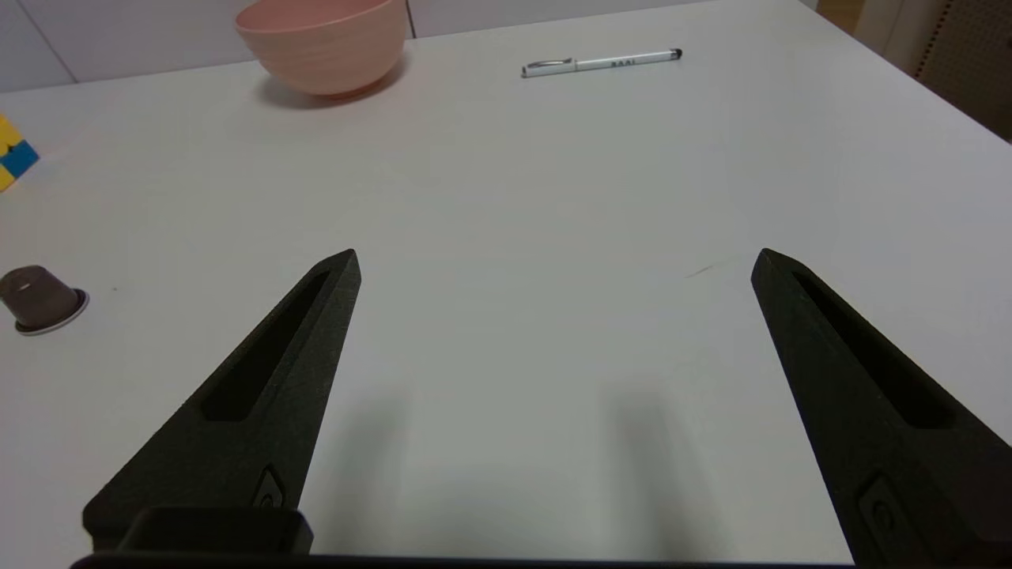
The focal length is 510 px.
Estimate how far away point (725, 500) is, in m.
0.181
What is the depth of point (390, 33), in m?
0.449
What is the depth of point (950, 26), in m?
0.854
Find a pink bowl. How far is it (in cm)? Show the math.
Pixel: (325, 44)
Edges: (249, 47), (402, 47)
Size in pixels = 402 − 249 = 153 px
Actual size ≈ 12.9 cm
Distance from the camera = focal length × actual size ÷ size in pixels = 510 × 12.9 ÷ 153 = 43.0 cm
